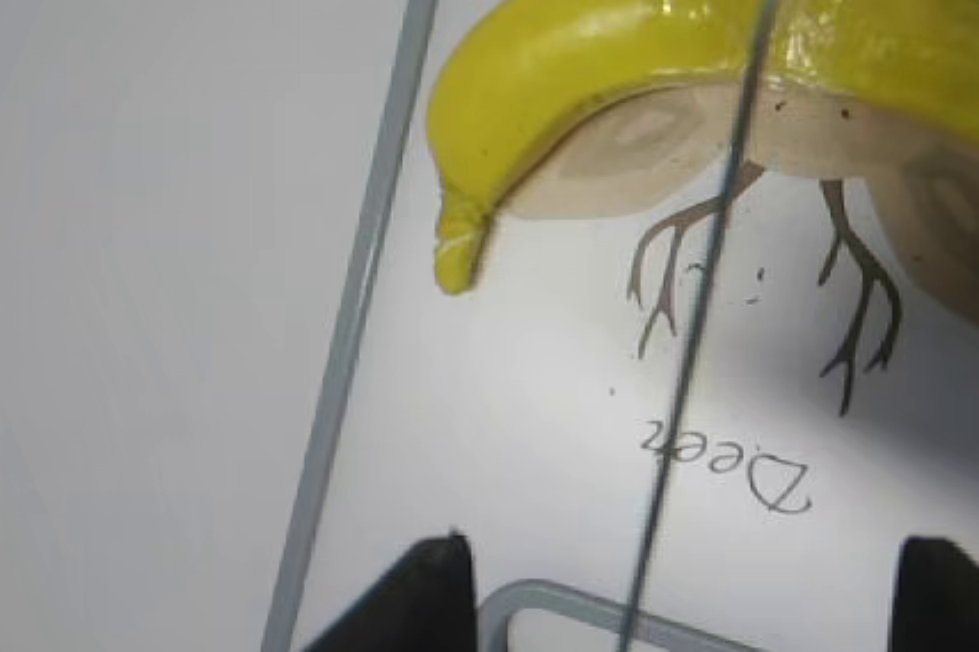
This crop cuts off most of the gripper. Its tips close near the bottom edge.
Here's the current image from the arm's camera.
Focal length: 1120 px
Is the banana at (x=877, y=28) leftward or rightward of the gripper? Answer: Right
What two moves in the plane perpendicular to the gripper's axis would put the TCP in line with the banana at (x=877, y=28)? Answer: Right 4.4cm, then up 4.8cm
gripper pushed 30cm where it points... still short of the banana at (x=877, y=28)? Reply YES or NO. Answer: NO
